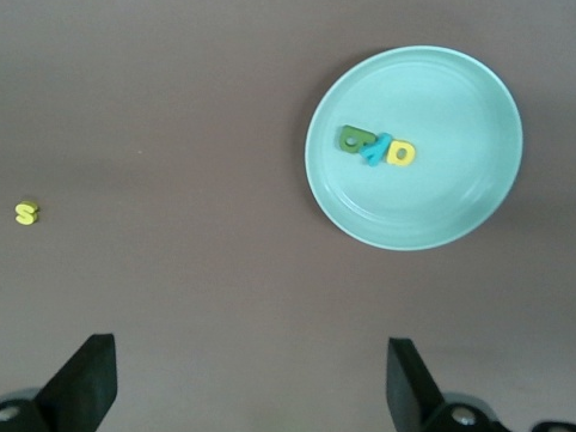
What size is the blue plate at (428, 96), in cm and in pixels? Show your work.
Real size ≈ 19.6 cm
Edge pixels: (306, 148), (521, 148)
Size in the image = 521 − 306 = 215 px
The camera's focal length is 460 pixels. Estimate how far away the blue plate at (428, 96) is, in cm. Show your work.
Depth = focal length × real size ÷ size in the image = 460 × 19.6 ÷ 215 = 41.9 cm
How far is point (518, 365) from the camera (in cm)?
53.4
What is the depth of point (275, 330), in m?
0.539
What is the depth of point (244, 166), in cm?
47.0
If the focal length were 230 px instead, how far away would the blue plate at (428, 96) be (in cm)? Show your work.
Depth = focal length × real size ÷ size in the image = 230 × 19.6 ÷ 215 = 21.0 cm
